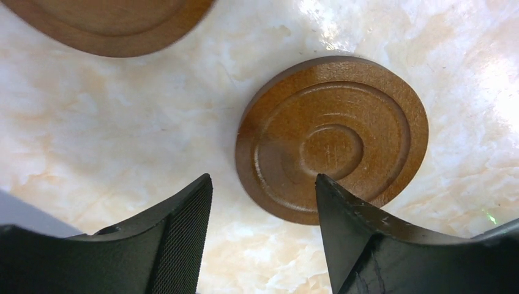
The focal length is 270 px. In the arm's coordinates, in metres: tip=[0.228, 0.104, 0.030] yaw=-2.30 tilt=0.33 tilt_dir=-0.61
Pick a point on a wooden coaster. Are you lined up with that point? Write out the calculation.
Wooden coaster: pixel (334, 122)
Spot straight below the gripper: (264, 172)
Offset right in the image ≈ 0.037 m
Offset up in the image ≈ 0.033 m
Image right, in the arm's axes = (cos(yaw), sin(yaw)) = (cos(-2.30), sin(-2.30)) = (-0.666, -0.746)
Image up, in the arm's axes = (-sin(yaw), cos(yaw)) = (0.746, -0.666)
Move = offset right · image right + offset up · image up = 0.037 · (-0.666, -0.746) + 0.033 · (0.746, -0.666) = (0.000, -0.050) m
New position = tip + move = (0.228, 0.104) + (0.000, -0.050) = (0.228, 0.054) m
Length of the move = √(0.000² + (-0.050)²) = 0.050 m
Lined up (within 0.02 m)? 0.050 ≥ 0.02, so no
